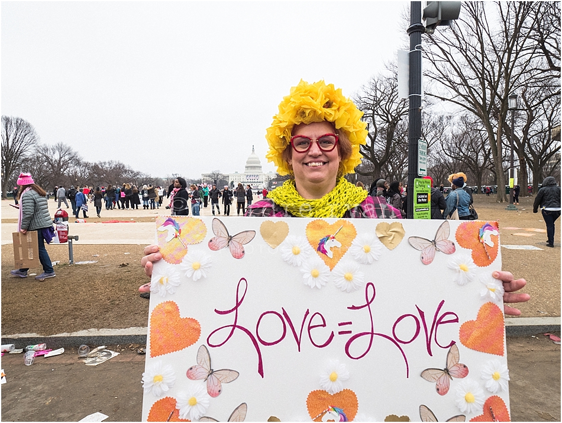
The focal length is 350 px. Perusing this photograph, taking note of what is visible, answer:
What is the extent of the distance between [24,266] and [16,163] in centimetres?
5297

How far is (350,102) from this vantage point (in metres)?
1.99

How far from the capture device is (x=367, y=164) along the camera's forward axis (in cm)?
4931

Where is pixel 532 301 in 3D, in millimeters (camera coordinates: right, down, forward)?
(3251, 1157, 4582)

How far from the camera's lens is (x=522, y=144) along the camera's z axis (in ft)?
87.1

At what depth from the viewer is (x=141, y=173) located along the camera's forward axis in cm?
7062

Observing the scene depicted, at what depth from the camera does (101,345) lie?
3639mm

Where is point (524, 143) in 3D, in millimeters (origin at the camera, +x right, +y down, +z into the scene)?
(18225, -5115, 26562)

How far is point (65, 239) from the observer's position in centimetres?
640

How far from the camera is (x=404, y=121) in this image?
2930 centimetres

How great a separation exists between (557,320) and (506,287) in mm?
3467

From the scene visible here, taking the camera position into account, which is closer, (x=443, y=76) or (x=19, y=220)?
(x=19, y=220)

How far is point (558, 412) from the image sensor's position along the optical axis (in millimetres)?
2561

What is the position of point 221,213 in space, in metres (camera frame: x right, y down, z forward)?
(-3.47, 0.12, 20.69)

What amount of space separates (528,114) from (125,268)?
95.6ft

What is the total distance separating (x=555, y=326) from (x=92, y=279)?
20.4 feet

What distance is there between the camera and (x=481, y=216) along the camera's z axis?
645 inches

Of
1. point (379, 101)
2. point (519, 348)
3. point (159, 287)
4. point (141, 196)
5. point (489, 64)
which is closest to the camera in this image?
point (159, 287)

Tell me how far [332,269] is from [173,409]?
786 millimetres

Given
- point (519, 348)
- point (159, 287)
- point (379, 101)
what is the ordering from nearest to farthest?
point (159, 287), point (519, 348), point (379, 101)

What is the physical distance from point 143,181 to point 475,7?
57647mm

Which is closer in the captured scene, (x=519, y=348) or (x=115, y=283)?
(x=519, y=348)
